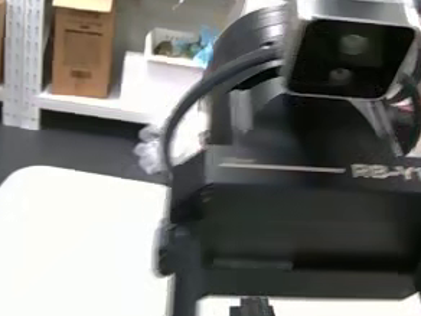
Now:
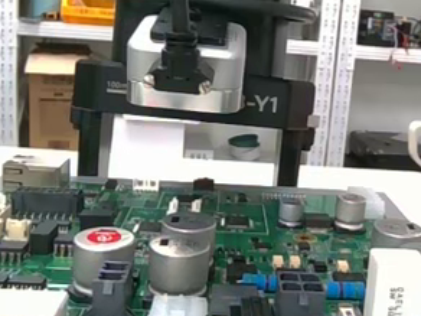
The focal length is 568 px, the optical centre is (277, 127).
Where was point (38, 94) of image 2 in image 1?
[64, 25]
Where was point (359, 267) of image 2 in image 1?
out of view
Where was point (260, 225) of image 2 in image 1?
out of view
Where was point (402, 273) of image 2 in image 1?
out of view
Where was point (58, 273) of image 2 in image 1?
out of view
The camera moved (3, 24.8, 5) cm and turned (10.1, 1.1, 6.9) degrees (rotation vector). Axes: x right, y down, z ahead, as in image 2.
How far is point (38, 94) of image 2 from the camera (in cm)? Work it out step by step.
Same point in image 1: (64, 25)
Lens distortion: small
Corrected for the turn = (64, 25) rotated by (-10.1, -1.1, -6.9) degrees = (49, 152)
Shift in y = 152 - 94 = 58 px
Pixels from centre = 152 - 127 = 25 px
Depth = (focal length × move down - pixels from centre × move ahead) / shift = (568 × 24.8 - 25 × 5) / 58 = (14086.4 - 125) / 58 = 13961.4 / 58 = 240.7 cm
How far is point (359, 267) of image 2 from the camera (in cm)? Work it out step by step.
Same point in image 1: out of view, so can't triangulate
Depth ≈ 20.5 cm
